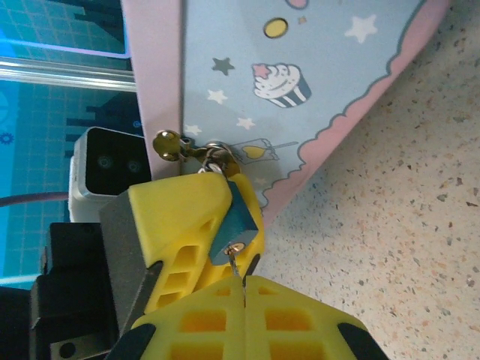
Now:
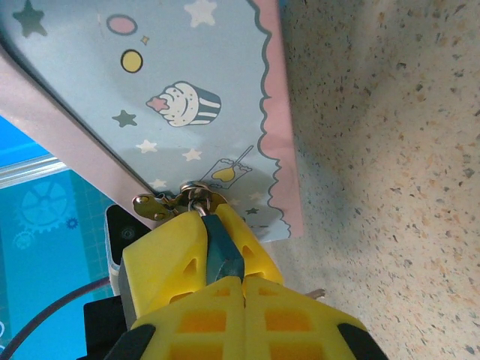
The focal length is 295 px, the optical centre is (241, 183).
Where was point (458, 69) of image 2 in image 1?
[415, 98]
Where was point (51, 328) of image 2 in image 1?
out of view
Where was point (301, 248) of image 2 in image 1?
hidden
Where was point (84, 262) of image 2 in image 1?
[8, 182]
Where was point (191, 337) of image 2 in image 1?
on the gripper
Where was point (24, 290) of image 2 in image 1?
out of view
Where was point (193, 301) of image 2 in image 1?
on the gripper
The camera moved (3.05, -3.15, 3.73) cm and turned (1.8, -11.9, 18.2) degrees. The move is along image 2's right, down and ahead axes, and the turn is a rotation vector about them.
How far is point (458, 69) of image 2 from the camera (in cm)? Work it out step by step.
Same point in image 1: (415, 98)
Lens distortion: small
Without the rotation = (415, 98) rotated by (-1.8, 11.9, -18.2) degrees = (465, 29)
Disparity in y = 29 - 69 = -40 px
Pixels from centre = 29 - 183 = -154 px
Depth = (focal length · move down - pixels from centre · move ahead) / disparity = (295 · (-3.15) - (-154) · 3.73) / (-40) = (-929.25 - (-574.42)) / (-40) = -354.83 / (-40) = 8.9 cm
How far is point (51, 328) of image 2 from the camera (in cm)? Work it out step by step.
Same point in image 1: out of view, so can't triangulate
Estimated depth ≈ 68.3 cm
